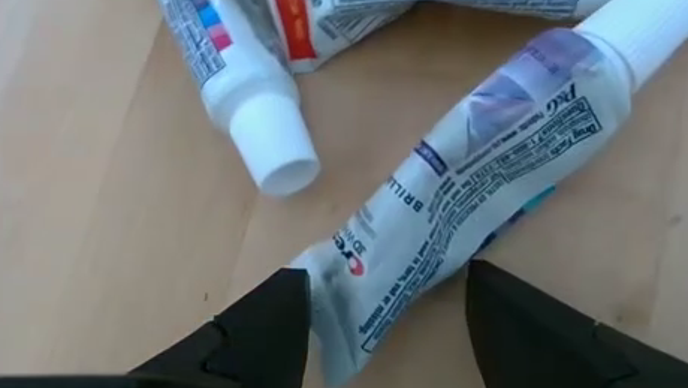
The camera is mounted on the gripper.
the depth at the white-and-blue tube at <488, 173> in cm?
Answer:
about 9.6 cm
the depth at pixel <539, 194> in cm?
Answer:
about 10.0 cm
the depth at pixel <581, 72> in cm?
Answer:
about 9.0 cm
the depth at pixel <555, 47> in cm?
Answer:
about 9.2 cm
